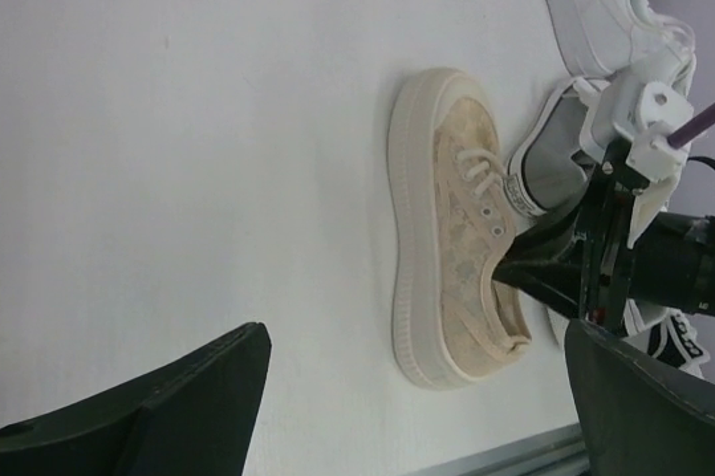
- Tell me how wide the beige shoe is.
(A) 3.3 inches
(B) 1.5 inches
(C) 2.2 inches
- A
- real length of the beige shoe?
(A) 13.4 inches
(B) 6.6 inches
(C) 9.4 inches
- C
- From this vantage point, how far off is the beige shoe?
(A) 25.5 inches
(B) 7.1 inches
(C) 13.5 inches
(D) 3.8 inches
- C
